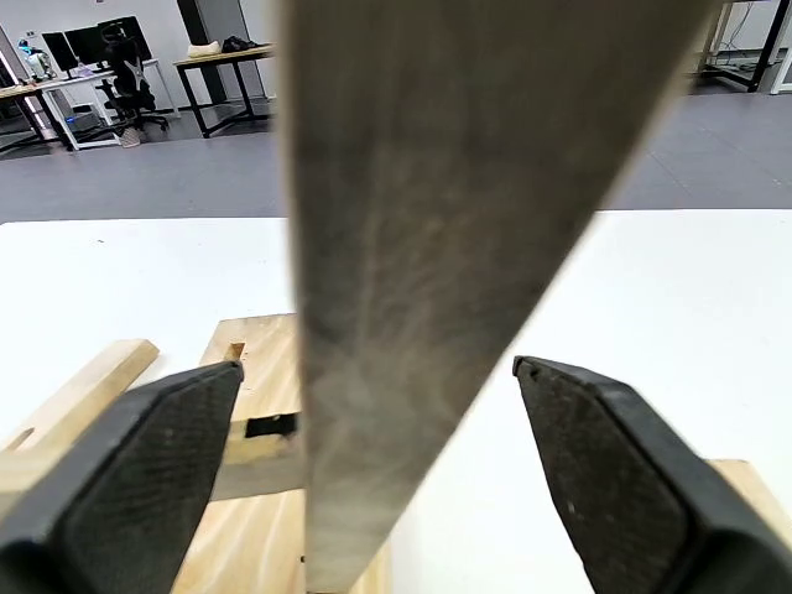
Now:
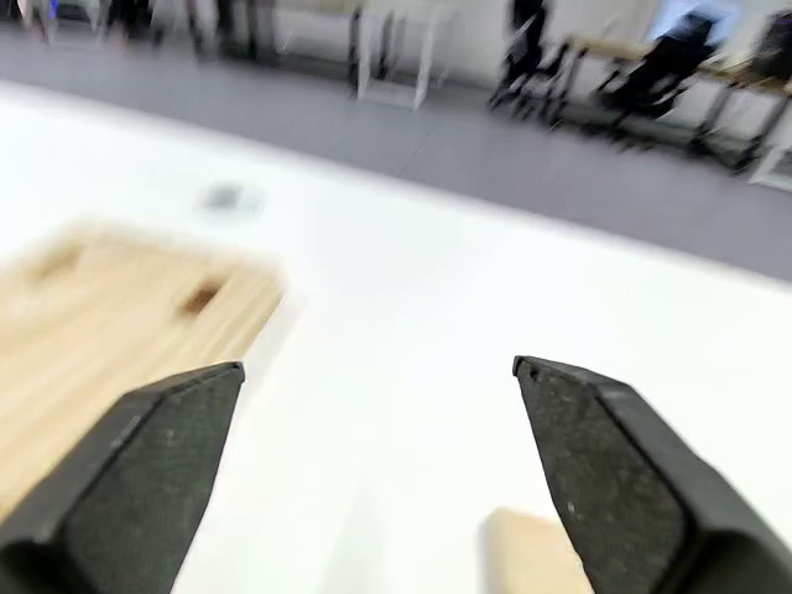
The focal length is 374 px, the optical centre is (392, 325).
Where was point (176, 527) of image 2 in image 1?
on the gripper
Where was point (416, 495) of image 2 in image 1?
hidden
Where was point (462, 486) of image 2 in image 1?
[658, 401]
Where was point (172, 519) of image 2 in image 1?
on the gripper
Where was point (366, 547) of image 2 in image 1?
hidden
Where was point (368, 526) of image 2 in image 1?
hidden
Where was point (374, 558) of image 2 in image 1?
hidden
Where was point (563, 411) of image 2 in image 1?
on the gripper
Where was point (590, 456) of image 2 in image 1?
on the gripper
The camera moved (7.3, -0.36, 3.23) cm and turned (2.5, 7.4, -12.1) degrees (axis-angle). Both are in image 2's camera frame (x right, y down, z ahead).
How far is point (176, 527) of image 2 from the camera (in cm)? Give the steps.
In image 1: it moves with the camera, so can't triangulate
Depth by eye: about 7.2 cm
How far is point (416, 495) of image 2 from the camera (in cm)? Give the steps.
In image 1: hidden, so can't triangulate
Depth by eye: about 19.0 cm
